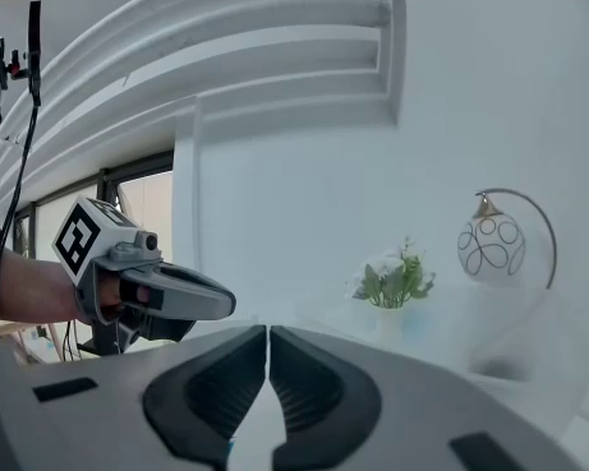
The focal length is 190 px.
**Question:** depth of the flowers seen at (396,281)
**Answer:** 0.337 m

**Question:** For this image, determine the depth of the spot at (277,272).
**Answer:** 0.761 m

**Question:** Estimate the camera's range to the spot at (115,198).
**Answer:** 1.139 m

